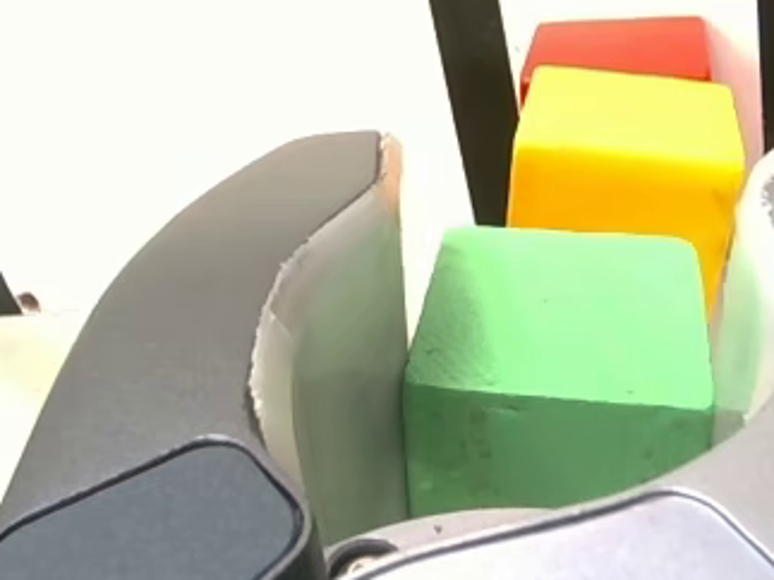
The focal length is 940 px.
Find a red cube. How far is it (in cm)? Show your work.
Pixel: (662, 46)
Edges: (526, 62), (708, 43)
Size in pixels = sqrt((708 - 526)^2 + (62 - 43)^2) = 183 px
True size ≈ 4.2 cm
Distance from the camera = focal length * true size / size in pixels = 940 * 4.2 / 183 = 21.6 cm
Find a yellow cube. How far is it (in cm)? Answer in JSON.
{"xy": [626, 154], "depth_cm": 16.8}
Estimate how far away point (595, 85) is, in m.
0.190
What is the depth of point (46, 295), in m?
0.326
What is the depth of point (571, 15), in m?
0.235
